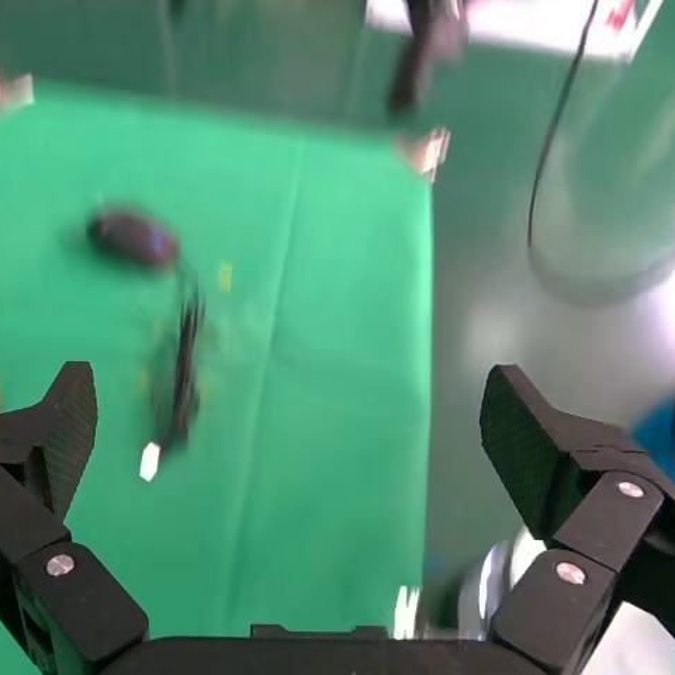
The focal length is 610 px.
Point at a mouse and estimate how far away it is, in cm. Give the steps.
Position in the image: (134, 236)
Edges: (88, 221), (177, 253)
Apparent span = √((177 - 88)² + (253 - 221)²) = 95 px
Real span ≈ 10.0 cm
Distance from the camera = focal length × real span / apparent span = 610 × 10.0 / 95 = 64.2 cm
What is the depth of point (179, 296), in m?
0.625
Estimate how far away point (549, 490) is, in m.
0.123
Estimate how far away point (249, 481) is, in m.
0.518
